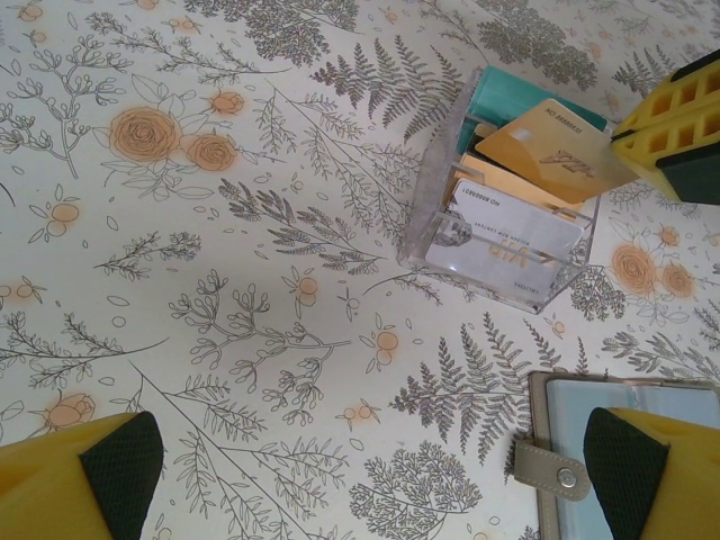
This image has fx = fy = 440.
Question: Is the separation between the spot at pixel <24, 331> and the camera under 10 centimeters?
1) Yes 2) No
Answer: 2

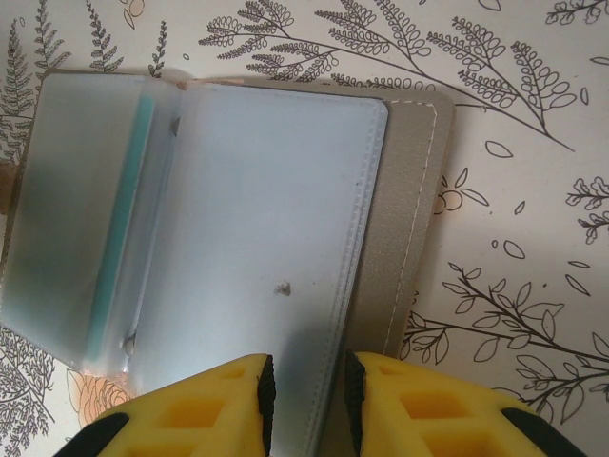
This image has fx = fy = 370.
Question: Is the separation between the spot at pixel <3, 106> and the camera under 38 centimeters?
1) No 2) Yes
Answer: 2

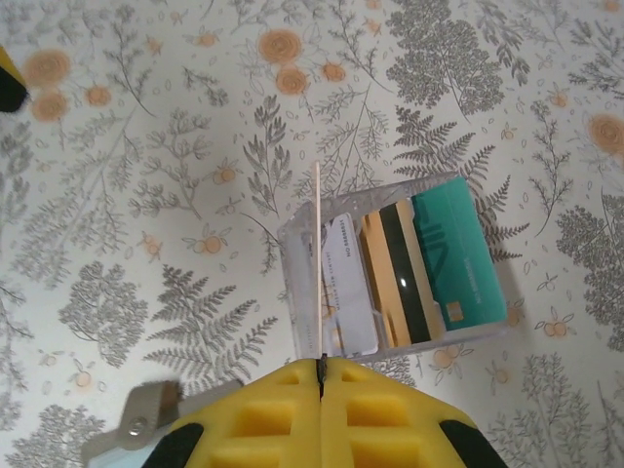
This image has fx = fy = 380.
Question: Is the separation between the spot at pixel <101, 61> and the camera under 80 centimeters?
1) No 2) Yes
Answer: 2

